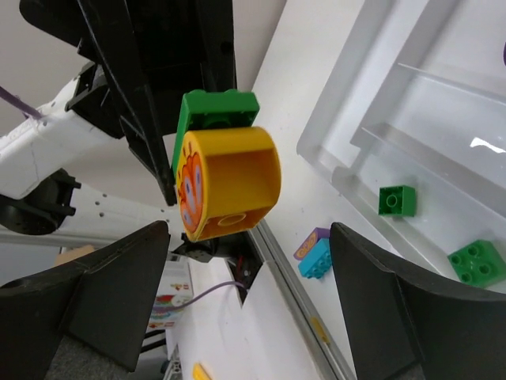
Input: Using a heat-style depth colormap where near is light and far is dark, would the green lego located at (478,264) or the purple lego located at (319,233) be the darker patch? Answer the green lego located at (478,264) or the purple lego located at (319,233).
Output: the purple lego
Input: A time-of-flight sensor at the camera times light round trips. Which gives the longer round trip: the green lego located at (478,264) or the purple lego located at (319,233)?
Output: the purple lego
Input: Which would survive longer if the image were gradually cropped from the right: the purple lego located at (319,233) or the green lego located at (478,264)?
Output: the purple lego
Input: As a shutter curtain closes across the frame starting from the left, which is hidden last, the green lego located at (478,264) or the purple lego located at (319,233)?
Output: the green lego
